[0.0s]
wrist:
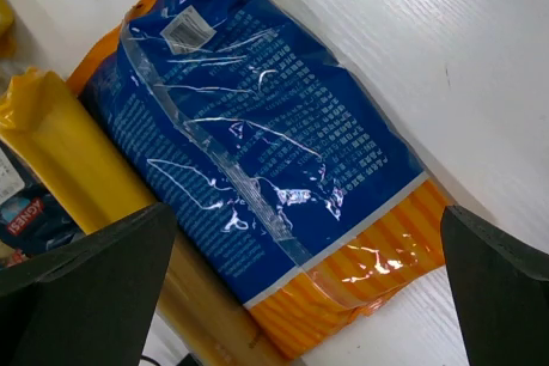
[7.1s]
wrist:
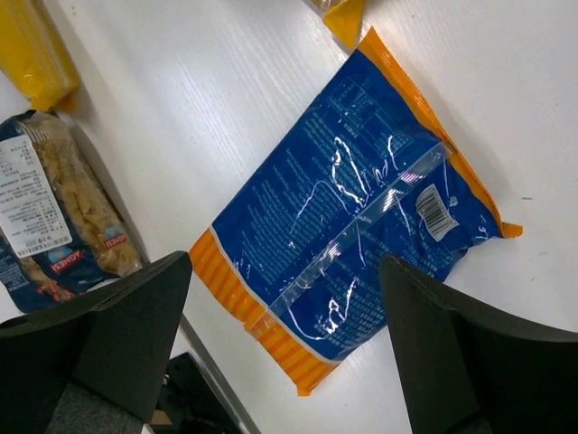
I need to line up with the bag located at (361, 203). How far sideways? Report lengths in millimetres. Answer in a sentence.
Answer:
Measured sideways from the fingers, the position of the bag located at (361, 203) is 52 mm to the right.
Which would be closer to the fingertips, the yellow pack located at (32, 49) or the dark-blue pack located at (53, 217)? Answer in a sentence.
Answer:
For the yellow pack located at (32, 49) versus the dark-blue pack located at (53, 217), the item nearer the tool tip is the dark-blue pack.
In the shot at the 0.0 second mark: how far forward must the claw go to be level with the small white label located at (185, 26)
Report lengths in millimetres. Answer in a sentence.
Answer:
Looking down the gripper's axis, the fingertips are behind the small white label located at (185, 26) by 158 mm.
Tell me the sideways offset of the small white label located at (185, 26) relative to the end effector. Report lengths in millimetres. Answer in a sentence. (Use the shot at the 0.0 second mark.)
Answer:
The left/right gap between the gripper fingers and the small white label located at (185, 26) measures 78 mm to the left.
